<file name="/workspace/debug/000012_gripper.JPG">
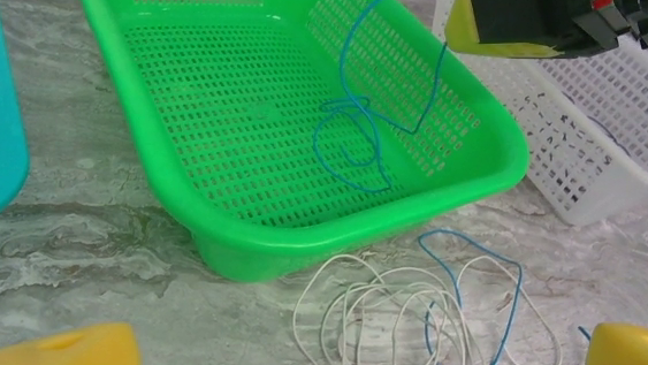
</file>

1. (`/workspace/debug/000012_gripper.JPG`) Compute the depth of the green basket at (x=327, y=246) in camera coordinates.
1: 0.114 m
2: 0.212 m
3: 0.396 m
2: 0.212 m
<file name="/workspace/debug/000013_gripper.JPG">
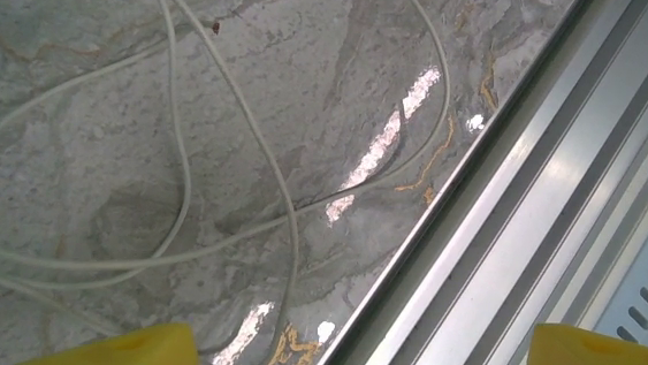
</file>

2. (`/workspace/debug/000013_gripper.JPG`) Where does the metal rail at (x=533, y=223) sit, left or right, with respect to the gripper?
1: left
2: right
2: right
